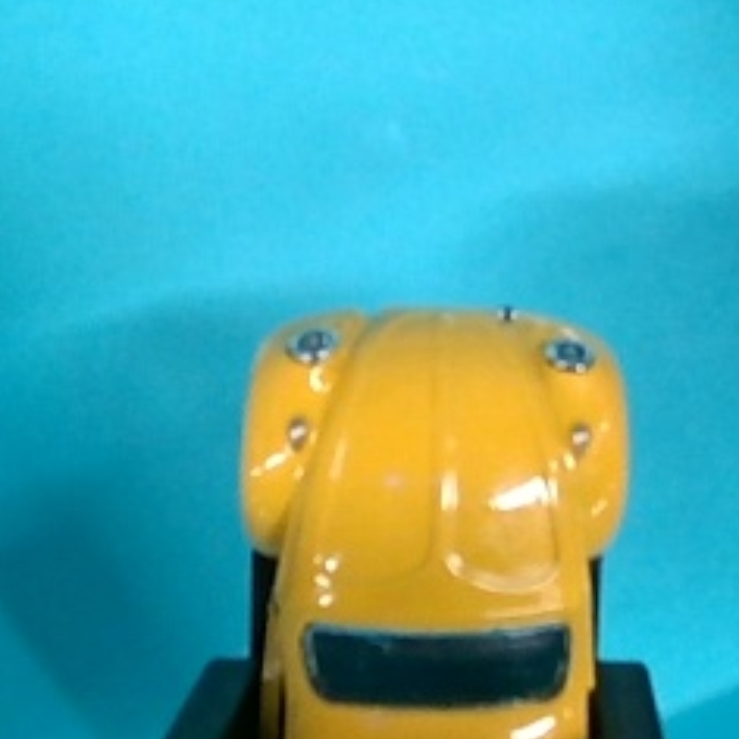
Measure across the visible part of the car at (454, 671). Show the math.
Real size ≈ 3.9 cm
Opposite edges: (261, 671), (593, 671)
Size in the image = 593 - 261 = 332 px
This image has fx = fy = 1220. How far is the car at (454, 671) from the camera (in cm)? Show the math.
Depth = focal length · real size / size in the image = 1220 · 3.9 / 332 = 14.3 cm
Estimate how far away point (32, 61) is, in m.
0.204
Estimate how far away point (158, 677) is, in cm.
25.5
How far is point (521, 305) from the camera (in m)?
0.235
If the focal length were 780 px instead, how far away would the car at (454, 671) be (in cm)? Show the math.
Depth = focal length · real size / size in the image = 780 · 3.9 / 332 = 9.2 cm
